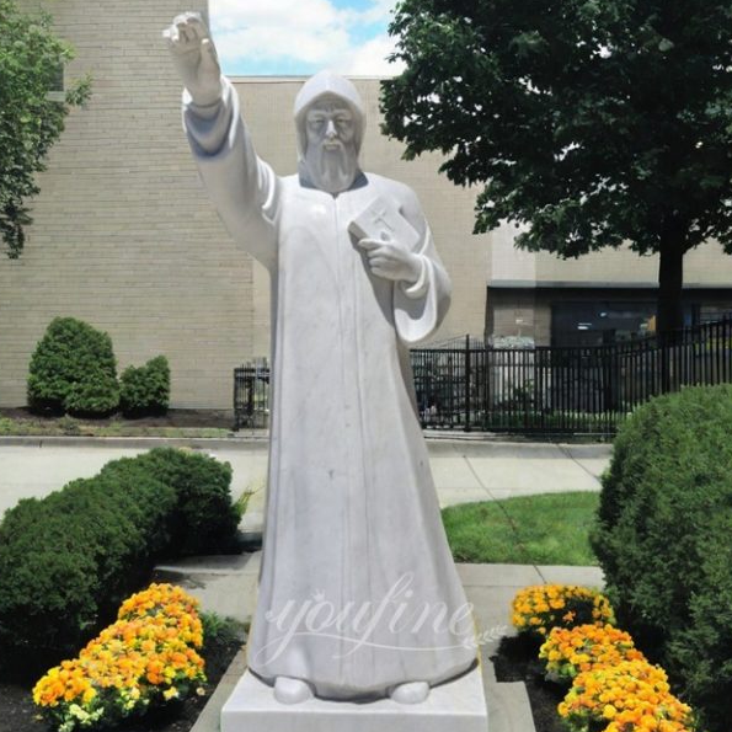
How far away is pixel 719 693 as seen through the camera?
10.6 feet

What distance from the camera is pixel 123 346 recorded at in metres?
18.4

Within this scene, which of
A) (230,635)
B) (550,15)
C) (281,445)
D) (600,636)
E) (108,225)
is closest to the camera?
(281,445)

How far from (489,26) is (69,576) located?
11896 millimetres

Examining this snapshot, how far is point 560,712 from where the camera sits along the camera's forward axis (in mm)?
3841

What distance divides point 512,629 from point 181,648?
208 centimetres

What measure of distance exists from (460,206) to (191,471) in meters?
20.5

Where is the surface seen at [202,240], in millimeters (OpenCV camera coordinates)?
(-3192, -2448, 18304)

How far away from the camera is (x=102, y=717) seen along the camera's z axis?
3822 millimetres

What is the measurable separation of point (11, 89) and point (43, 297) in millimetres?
4604

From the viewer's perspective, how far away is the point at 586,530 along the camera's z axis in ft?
26.9

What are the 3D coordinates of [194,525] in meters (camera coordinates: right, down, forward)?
(-1.32, 1.23, 7.29)

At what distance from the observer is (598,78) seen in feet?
47.2

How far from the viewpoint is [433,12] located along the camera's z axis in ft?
48.1

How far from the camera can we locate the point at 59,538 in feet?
16.2

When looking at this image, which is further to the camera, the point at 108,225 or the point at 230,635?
the point at 108,225

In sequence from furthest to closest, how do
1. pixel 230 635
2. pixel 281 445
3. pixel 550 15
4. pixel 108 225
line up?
pixel 108 225 > pixel 550 15 > pixel 230 635 > pixel 281 445

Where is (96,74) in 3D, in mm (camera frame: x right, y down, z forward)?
(-5240, -5672, 18135)

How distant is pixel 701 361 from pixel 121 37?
40.1ft

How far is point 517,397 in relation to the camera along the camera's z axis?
16.5 meters

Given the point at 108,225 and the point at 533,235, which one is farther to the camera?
the point at 108,225

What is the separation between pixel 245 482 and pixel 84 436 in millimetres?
4979

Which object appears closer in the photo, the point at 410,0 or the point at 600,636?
the point at 600,636
